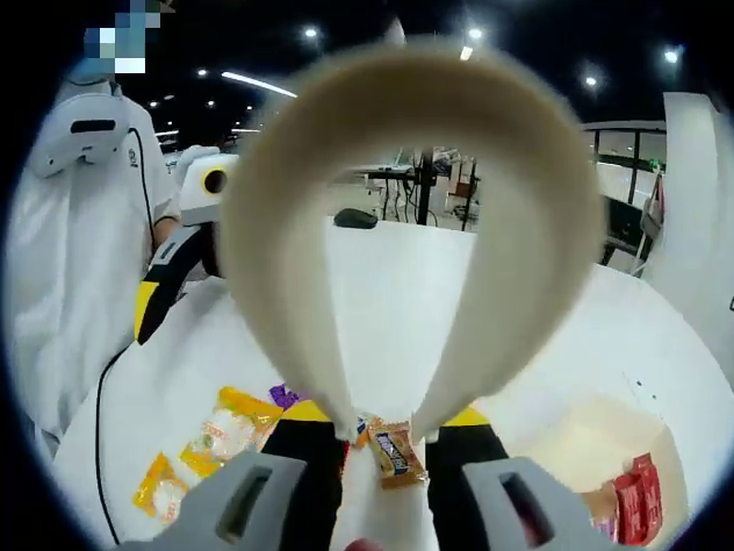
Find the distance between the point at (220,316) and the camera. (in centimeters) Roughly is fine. about 23cm
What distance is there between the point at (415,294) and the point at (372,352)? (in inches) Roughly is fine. about 4in
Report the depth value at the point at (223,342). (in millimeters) about 197mm
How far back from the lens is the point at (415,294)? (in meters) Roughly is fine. about 0.29m
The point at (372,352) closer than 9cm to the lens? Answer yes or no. no
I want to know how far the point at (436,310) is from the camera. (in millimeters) about 262mm
